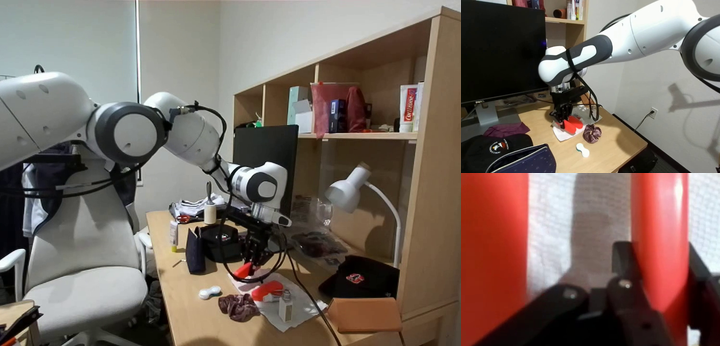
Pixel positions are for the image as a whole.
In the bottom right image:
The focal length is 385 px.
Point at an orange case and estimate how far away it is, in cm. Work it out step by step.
Pixel: (659, 173)
Endpoints: (631, 232), (688, 231)
Apparent span = √((688 − 631)² + (232 − 231)²) = 57 px
True span ≈ 2.2 cm
Distance from the camera = focal length × true span ÷ apparent span = 385 × 2.2 ÷ 57 = 14.9 cm
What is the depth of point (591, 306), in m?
0.124
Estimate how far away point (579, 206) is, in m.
0.211
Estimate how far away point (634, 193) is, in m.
0.154
